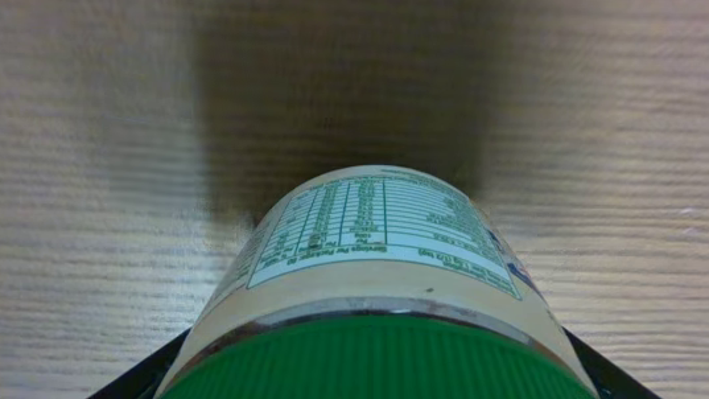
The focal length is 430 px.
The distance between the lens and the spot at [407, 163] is 12 cm.
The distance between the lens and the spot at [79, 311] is 13 cm.
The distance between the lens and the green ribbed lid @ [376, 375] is 5 cm.
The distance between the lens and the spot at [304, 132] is 12 cm.
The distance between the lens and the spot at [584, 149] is 12 cm.
